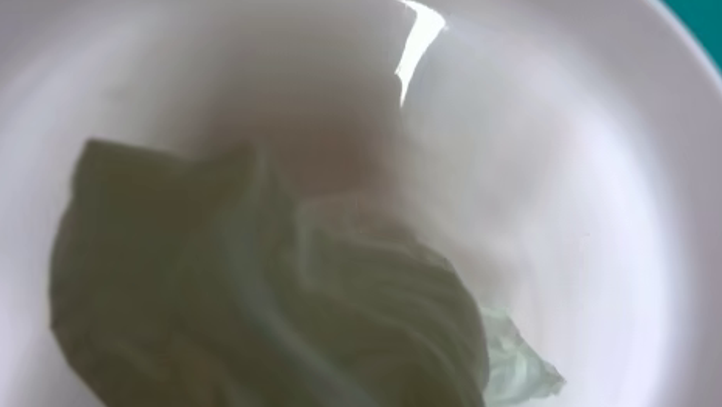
**Question:** What depth does the camera see the spot at (522, 350) at (inches)? Roughly is fine.
**Answer:** approx. 4 inches

**Question:** What depth does the camera see the spot at (525, 163) at (inches)? Roughly is fine.
**Answer:** approx. 4 inches

**Question:** What depth does the camera see the spot at (154, 249) at (inches)? Roughly is fine.
**Answer:** approx. 4 inches

**Question:** What depth does the camera see the spot at (325, 72) at (inches)? Roughly is fine.
**Answer:** approx. 4 inches

**Question:** What depth does the camera see the spot at (305, 308) at (inches)? Roughly is fine.
**Answer:** approx. 4 inches

**Question:** What depth does the camera see the spot at (11, 184) at (inches)? Roughly is fine.
**Answer:** approx. 4 inches

**Question:** For this image, determine the depth of the spot at (587, 24). Answer in inches. Roughly is fine.
**Answer:** approx. 3 inches

**Question:** Can you estimate how far the spot at (587, 24) is from the spot at (525, 163) (inches)? Roughly is fine.
**Answer:** approx. 1 inch

